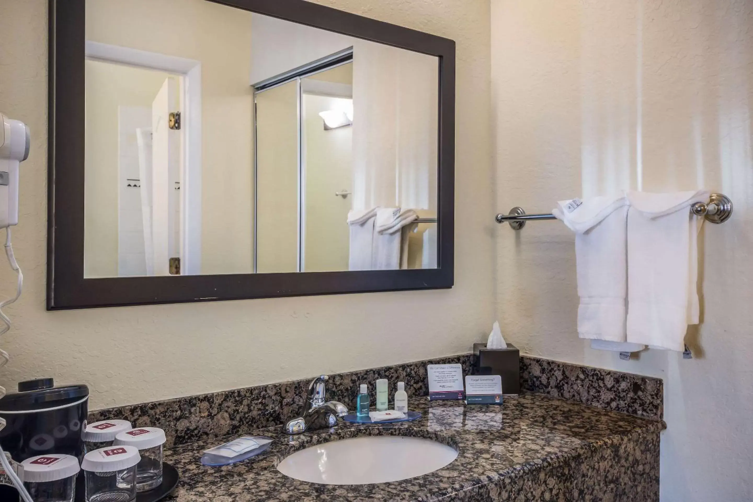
Q: Does the plastic-wrapped glass seen at <147, 453> measure less than 4 centimetres from side to side?
A: no
Q: How far is the plastic amenity tray seen at <368, 421> away from the tissue box cover seen at <499, 365>? Say it as you would aloud.
A: forty-three centimetres
Q: How much distance separates the camera from the tissue box cover? Say it as you would aloud.
A: one hundred ninety-eight centimetres
Q: Please tell me the depth of the plastic-wrapped glass seen at <147, 453> as seen from the camera. Say it as you would aloud.
A: one hundred thirty-nine centimetres
Q: Could you tell me how long the plastic amenity tray seen at <368, 421> is in the real world? Say it as you would aloud.
A: eighteen centimetres
Q: Estimate, in the real 3D scene, the distance from the white hand towel seen at <662, 267> to the plastic-wrapped glass seen at <147, 453>. Say it as you would aloud.
A: one hundred eleven centimetres
Q: Quick one: depth of the plastic amenity tray seen at <368, 421>? Say it as you would aloud.
A: one hundred seventy-three centimetres
